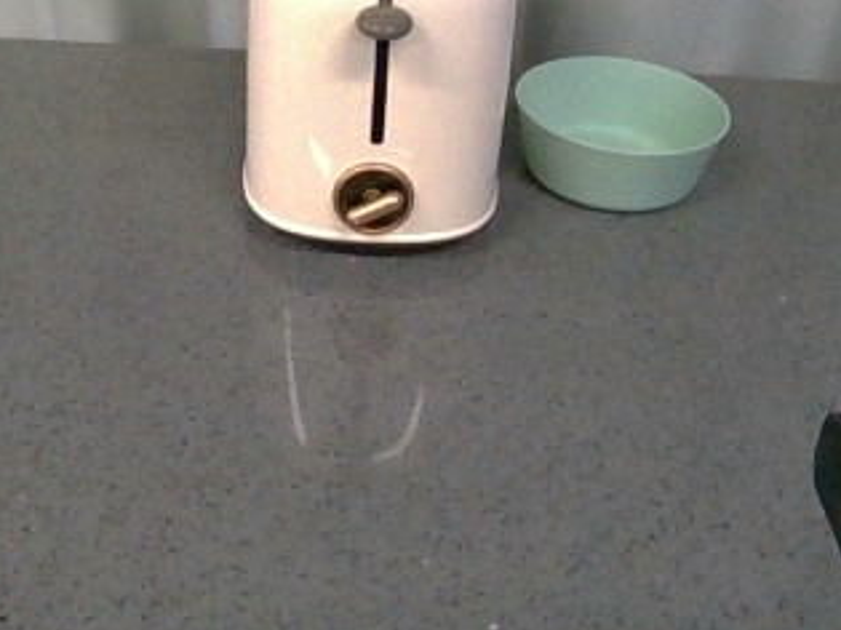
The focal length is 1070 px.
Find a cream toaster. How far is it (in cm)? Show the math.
Pixel: (383, 17)
Endpoints: (249, 35), (511, 47)
Size in pixels = sqrt((511 - 249)^2 + (47 - 35)^2) = 262 px
Actual size: about 12.3 cm
Depth = focal length * actual size / size in pixels = 1070 * 12.3 / 262 = 50.2 cm
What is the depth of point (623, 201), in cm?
58.5
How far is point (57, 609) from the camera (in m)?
0.37
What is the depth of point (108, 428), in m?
0.45
